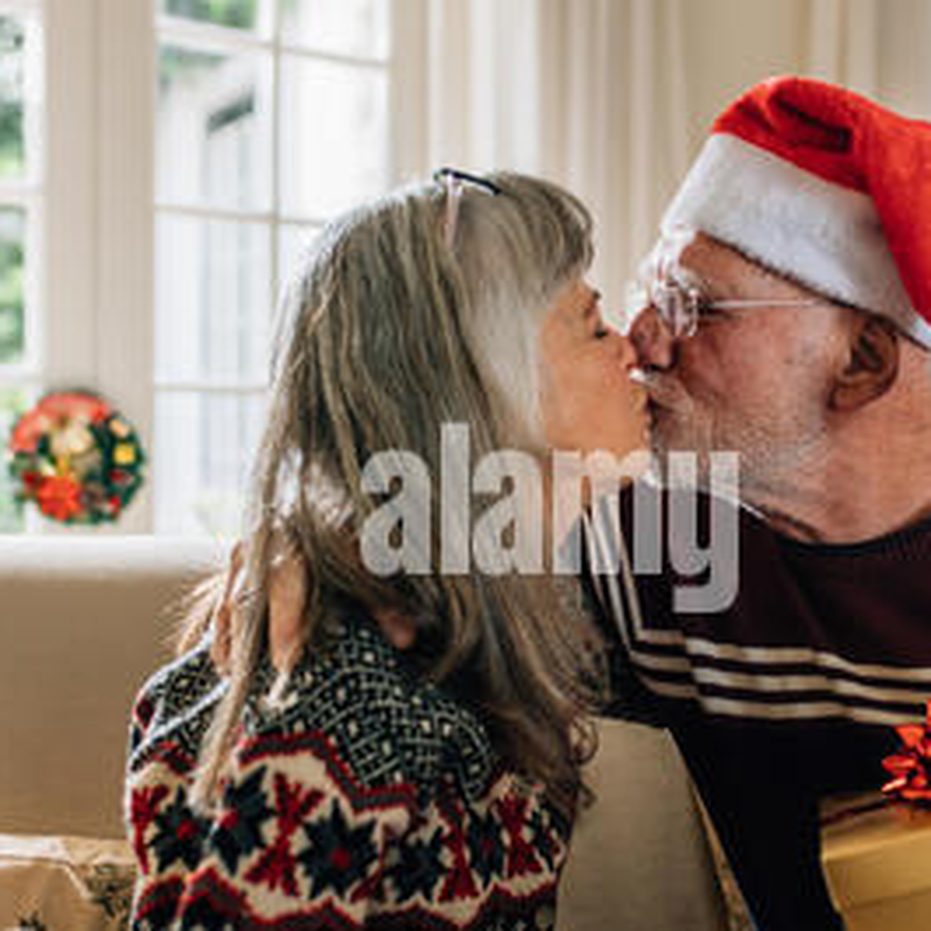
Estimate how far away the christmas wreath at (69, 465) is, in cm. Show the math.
Edges: (9, 457), (146, 457)
True size ≈ 24.7 cm
Size in the image = 146 − 9 = 137 px
Focal length ≈ 1500 px
Depth = focal length × true size / size in the image = 1500 × 24.7 / 137 = 270.4 cm
